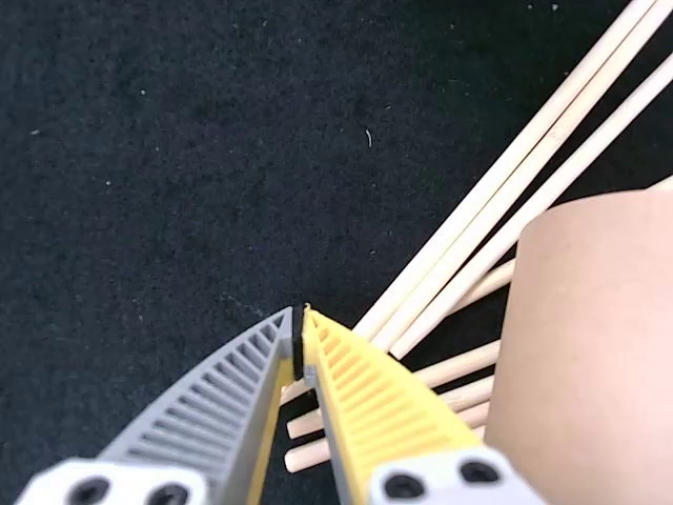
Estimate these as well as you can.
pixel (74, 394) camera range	129 mm
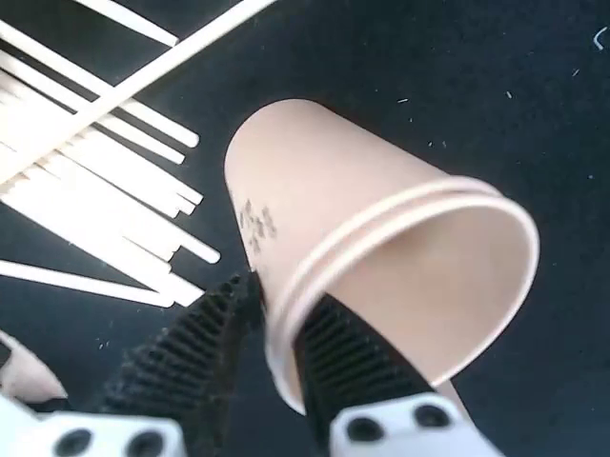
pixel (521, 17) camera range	161 mm
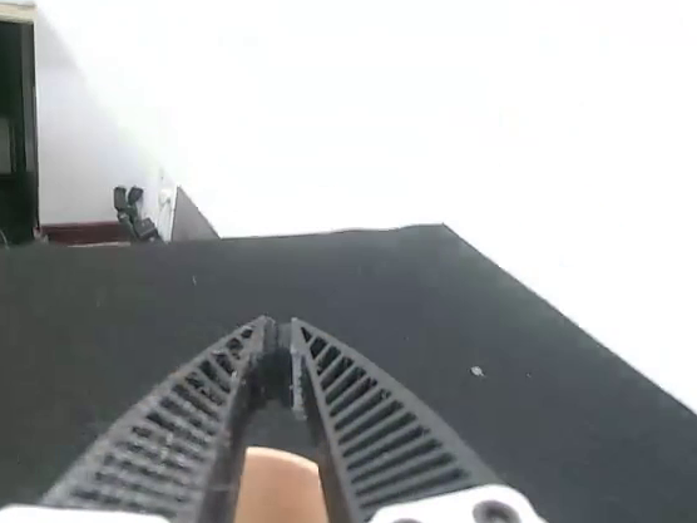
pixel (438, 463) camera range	92 mm
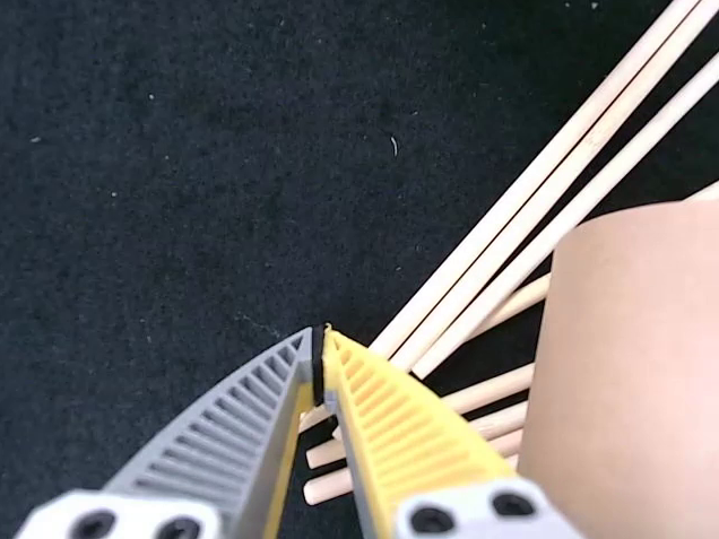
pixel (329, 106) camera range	139 mm
